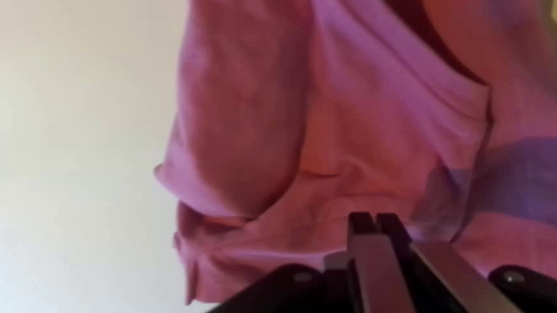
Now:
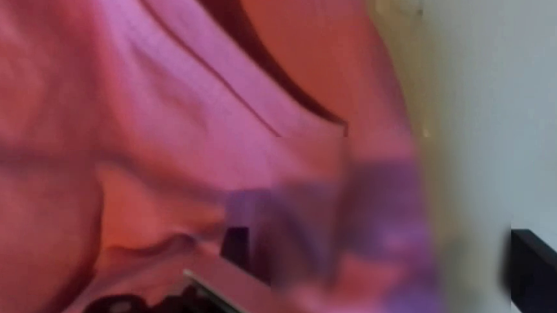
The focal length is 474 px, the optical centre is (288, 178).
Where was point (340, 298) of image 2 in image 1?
[487, 251]
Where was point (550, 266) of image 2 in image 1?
on the gripper
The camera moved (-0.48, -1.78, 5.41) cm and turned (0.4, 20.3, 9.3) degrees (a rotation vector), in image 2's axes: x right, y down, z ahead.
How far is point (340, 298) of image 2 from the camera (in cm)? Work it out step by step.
Same point in image 1: (487, 251)
Lens distortion: small
Without the rotation = (487, 251) rotated by (-0.4, -20.3, -9.3) degrees = (318, 231)
Shift in y = 231 − 298 = -67 px
Pixels from centre = 231 − 178 = 53 px
Depth = (focal length × move down − pixels from centre × move ahead) ÷ shift = (474 × (-1.78) − 53 × 5.41) ÷ (-67) = (-843.72 − 286.73) ÷ (-67) = -1130.45 ÷ (-67) = 16.9 cm
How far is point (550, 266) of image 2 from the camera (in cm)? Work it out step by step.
Same point in image 1: it moves with the camera, so can't triangulate
Estimated depth ≈ 13.5 cm
